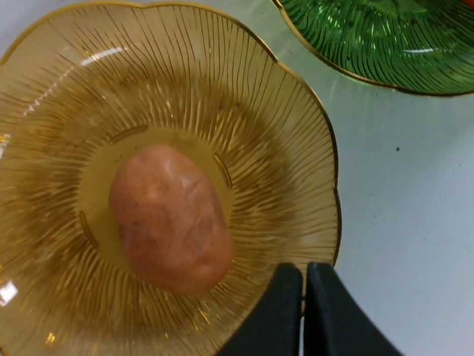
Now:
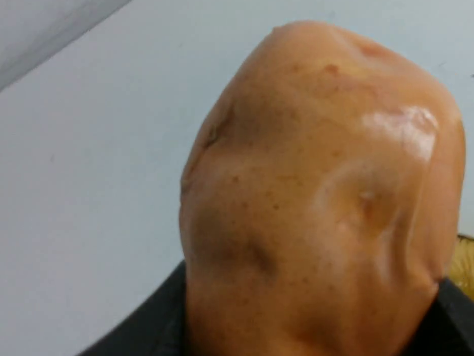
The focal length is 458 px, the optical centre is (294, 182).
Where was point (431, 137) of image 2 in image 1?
moved
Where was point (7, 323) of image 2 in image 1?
out of view
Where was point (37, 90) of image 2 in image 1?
out of view
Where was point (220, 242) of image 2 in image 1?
moved
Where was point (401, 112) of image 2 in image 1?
moved
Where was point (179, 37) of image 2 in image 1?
out of view
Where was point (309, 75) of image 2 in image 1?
moved
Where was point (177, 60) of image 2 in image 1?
out of view
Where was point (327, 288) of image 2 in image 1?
moved
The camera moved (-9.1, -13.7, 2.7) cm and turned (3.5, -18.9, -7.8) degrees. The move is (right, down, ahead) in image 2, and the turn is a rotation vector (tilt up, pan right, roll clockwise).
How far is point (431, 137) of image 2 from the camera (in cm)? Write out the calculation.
Match in image 1: it moved, so can't triangulate
Estimated depth ≈ 7.8 cm
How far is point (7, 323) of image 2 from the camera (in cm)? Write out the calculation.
Match in image 1: out of view, so can't triangulate
Estimated depth ≈ 38.6 cm
